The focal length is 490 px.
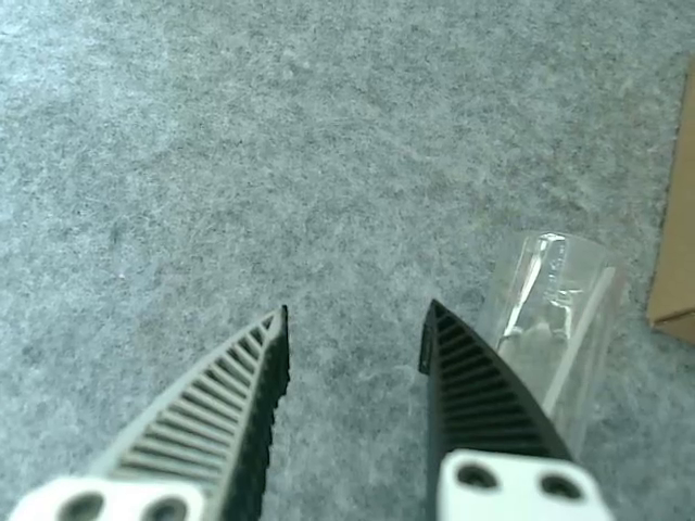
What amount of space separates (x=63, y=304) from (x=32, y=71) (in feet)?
0.350

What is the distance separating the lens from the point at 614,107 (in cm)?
21.9

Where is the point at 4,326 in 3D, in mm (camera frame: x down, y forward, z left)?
(20, 174, 122)

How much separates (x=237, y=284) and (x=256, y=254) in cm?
1.4

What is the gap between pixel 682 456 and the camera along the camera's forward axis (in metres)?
0.172

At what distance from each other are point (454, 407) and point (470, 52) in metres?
0.184

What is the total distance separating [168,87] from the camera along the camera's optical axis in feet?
0.686

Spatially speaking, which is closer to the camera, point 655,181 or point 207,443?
point 207,443

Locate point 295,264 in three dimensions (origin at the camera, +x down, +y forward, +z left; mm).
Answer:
(-2, 187, 20)

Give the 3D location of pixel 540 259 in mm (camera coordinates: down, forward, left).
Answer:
(-4, 189, -74)

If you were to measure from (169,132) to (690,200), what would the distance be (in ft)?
0.689

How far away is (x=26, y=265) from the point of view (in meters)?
0.181

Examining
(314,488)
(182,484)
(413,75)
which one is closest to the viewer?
(182,484)

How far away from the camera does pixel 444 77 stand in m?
0.220

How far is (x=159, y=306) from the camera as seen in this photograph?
0.179 metres

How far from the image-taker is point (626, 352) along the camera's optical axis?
0.602 feet

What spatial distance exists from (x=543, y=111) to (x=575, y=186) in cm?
3.8

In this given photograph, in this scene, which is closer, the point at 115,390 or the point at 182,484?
the point at 182,484

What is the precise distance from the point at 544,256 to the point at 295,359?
0.337 feet

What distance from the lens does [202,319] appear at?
179mm

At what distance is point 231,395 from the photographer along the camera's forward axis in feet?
0.328

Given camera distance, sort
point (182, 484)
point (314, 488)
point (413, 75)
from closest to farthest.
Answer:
point (182, 484)
point (314, 488)
point (413, 75)
